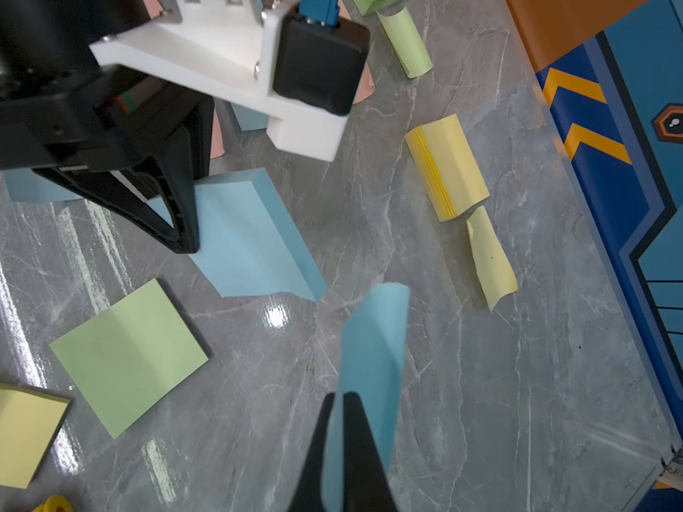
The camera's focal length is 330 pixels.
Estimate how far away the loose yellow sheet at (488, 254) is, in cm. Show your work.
Real size ~ 9.9 cm
Edges: (473, 213), (503, 296)
Size in pixels = sqrt((503 - 473)**2 + (296 - 213)**2) = 88 px
Distance from the camera = focal length * real size / size in pixels = 330 * 9.9 / 88 = 37.1 cm
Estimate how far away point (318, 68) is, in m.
0.120
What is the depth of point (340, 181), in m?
0.349
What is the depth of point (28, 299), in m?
0.249
